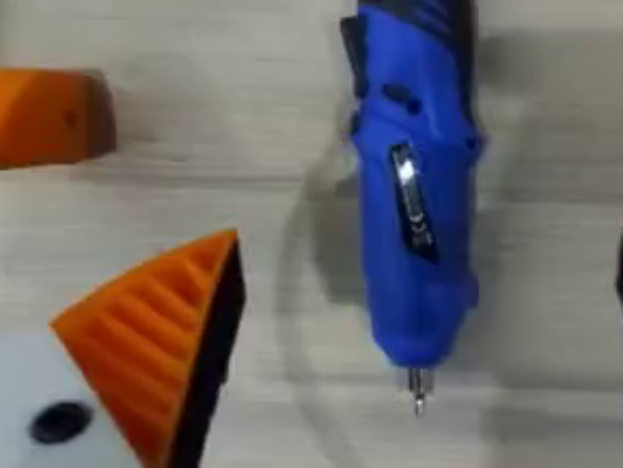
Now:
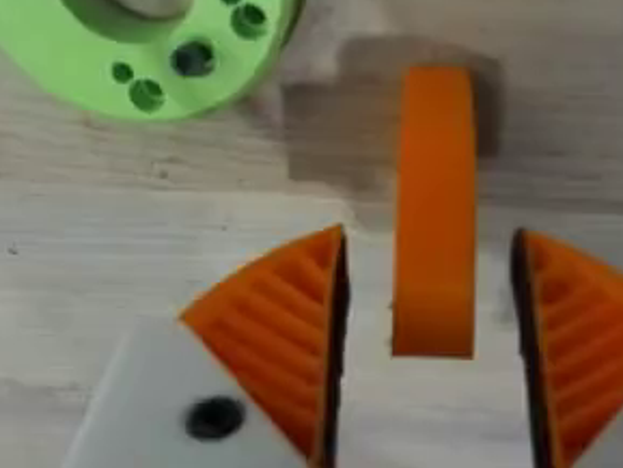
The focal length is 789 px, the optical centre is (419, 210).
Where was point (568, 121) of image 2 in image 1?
[159, 115]
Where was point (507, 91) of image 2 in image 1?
[114, 94]
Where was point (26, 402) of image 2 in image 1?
out of view
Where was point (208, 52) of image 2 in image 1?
out of view
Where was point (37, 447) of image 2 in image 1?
out of view
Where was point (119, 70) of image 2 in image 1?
out of view
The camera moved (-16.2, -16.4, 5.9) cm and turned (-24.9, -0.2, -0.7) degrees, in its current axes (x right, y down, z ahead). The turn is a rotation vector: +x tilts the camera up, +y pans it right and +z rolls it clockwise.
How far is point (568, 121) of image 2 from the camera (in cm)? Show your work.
Match in image 1: (159, 115)
Lens distortion: small
With the camera's turn undone = (159, 115) rotated by (24.9, 0.2, 0.7) degrees = (122, -282)
Disparity in x = 122 - 568 = -446 px
Pixels from centre = 122 - 419 = -297 px
Depth = (focal length × move right - pixels from centre × move ahead) / disparity = (789 × (-16.2) - (-297) × 5.9) / (-446) = (-12781.8 - (-1752.3)) / (-446) = -11029.5 / (-446) = 24.7 cm
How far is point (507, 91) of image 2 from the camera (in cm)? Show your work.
Match in image 1: (114, 94)
Lens distortion: small
With the camera's turn undone = (114, 94) rotated by (24.9, 0.2, 0.7) degrees = (65, -312)
Disparity in x = 65 - 507 = -442 px
Pixels from centre = 65 - 419 = -354 px
Depth = (focal length × move right - pixels from centre × move ahead) / disparity = (789 × (-16.2) - (-354) × 5.9) / (-442) = (-12781.8 - (-2088.6)) / (-442) = -10693.2 / (-442) = 24.2 cm
